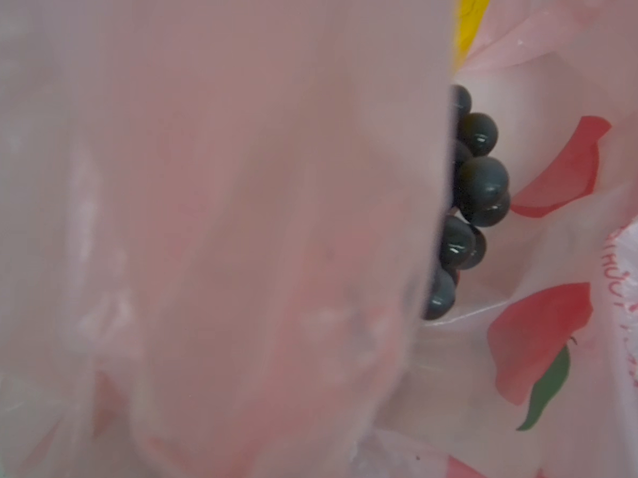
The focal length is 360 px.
As far as I can tell, the point at x=487, y=167 is 5.8in from the camera.
The depth of the point at x=633, y=357 is 4.6in.
The depth gap between the point at x=625, y=316 and the farther point at x=529, y=156 is 2.9in.
In this photo, of the point at x=489, y=44 and the point at x=0, y=457, the one closer to the camera is the point at x=0, y=457.
The point at x=483, y=63 has a depth from the camera of 8.0in.
The point at x=489, y=44 lies at a distance from the point at x=487, y=167 of about 3.7in.
